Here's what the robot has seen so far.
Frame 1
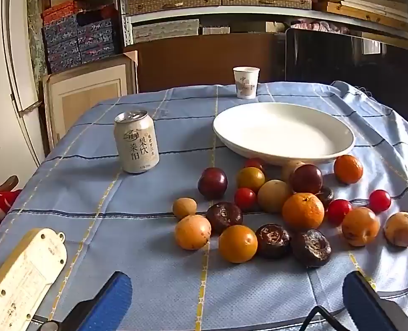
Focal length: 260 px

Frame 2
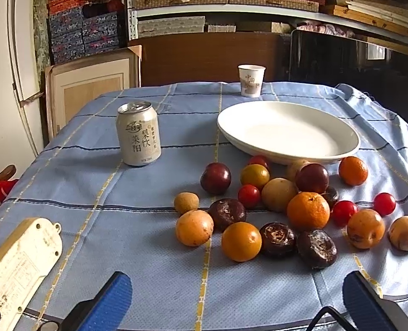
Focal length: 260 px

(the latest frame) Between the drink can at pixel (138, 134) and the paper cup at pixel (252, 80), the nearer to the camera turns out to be the drink can.
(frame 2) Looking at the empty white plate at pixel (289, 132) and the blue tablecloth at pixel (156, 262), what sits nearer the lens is the blue tablecloth.
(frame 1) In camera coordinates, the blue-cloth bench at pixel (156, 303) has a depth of 20.5cm.
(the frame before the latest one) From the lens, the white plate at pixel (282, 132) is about 48.8cm away.
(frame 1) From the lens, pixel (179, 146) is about 47.7cm away.
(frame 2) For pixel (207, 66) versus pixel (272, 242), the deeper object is pixel (207, 66).
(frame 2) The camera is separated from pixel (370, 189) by 32.7cm.
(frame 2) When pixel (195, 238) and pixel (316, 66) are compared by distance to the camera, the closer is pixel (195, 238).
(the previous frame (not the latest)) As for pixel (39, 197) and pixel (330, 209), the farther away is pixel (39, 197).
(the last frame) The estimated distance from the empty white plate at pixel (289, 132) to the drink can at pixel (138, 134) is 27.9cm.
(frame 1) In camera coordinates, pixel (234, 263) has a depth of 24.1cm.
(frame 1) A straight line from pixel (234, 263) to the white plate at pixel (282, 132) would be 32.1cm long.
